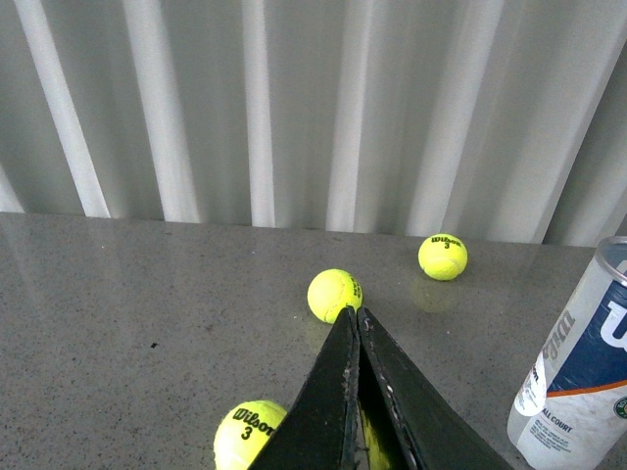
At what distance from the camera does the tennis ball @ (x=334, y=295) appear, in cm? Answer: 45.6 centimeters from the camera.
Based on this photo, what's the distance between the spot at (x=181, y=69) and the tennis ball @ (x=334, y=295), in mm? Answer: 382 millimeters or so.
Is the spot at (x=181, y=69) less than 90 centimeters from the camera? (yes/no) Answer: yes
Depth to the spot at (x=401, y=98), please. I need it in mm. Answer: It's about 580 millimeters away.
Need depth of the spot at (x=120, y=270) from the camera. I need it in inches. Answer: About 21.7 inches.
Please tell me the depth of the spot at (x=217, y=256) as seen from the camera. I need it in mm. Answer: It's roughly 599 millimeters from the lens.
